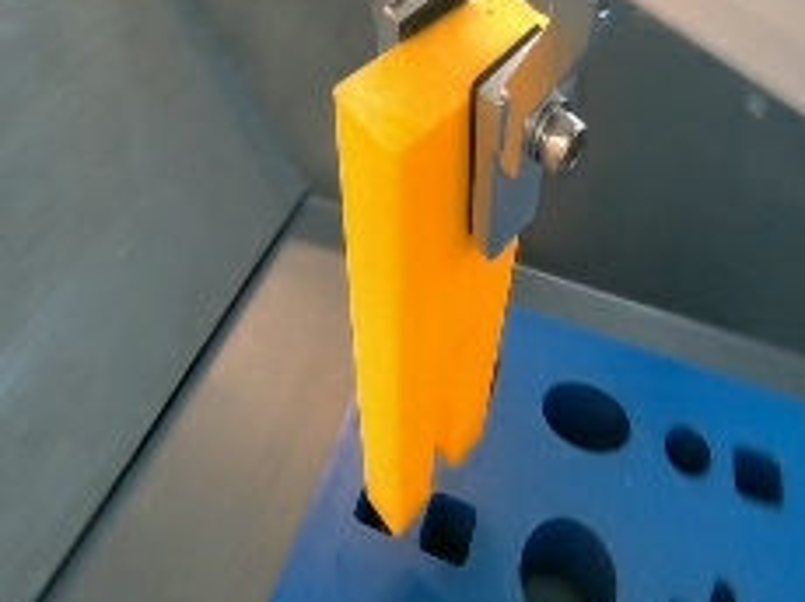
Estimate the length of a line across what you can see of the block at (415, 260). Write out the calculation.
Physical size ≈ 15.8 cm
Opposite edges: (385, 522), (443, 18)
Apparent size = sqrt((443 - 385)^2 + (522 - 18)^2) = 507 px
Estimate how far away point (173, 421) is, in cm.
34.4
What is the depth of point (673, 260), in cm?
37.0
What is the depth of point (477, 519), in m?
0.257
